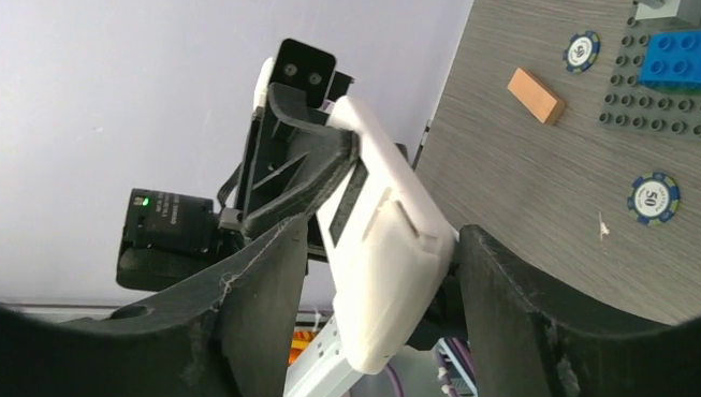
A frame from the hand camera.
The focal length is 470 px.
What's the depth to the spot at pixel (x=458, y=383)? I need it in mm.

Approx. 512 millimeters.

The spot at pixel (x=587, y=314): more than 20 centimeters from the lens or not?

No.

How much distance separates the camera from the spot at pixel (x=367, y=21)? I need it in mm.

Approx. 640 millimeters.

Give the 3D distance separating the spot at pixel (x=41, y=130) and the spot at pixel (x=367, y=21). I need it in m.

Approx. 0.433 meters.

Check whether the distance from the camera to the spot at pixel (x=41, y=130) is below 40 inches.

Yes.

